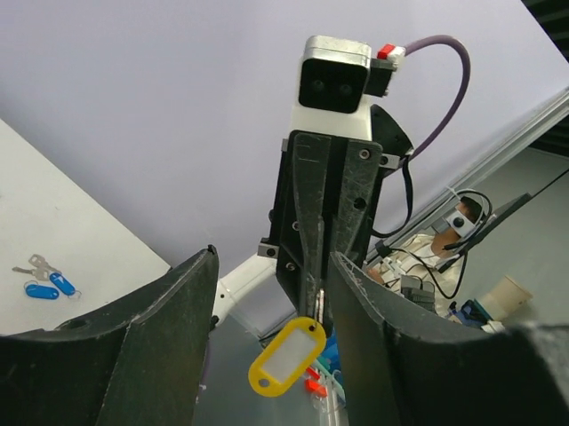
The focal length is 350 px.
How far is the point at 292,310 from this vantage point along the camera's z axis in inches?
35.74

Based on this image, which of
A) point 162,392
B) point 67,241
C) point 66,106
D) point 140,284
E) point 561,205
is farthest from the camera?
point 561,205

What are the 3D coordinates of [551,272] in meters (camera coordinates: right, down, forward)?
(2.179, 0.447, 2.797)

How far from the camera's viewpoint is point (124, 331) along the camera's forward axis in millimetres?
68

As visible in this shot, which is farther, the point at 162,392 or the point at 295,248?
the point at 295,248

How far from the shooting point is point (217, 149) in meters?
0.794

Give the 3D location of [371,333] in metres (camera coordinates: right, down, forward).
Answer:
(0.019, 0.025, 0.075)

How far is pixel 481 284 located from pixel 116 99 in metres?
3.299

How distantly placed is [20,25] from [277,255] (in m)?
0.845

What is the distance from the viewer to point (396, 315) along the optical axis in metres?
0.080

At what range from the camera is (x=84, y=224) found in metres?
0.716

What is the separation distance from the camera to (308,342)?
168mm

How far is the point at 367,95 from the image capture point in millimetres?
239

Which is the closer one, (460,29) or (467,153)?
(460,29)

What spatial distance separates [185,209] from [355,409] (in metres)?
0.800

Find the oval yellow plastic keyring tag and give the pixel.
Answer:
[286,358]

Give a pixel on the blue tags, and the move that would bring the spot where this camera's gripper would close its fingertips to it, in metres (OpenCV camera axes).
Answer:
(40, 289), offset (-0.375, 0.097, 0.392)

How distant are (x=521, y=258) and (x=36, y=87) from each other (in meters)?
3.582

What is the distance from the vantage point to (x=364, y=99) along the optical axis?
0.782 feet
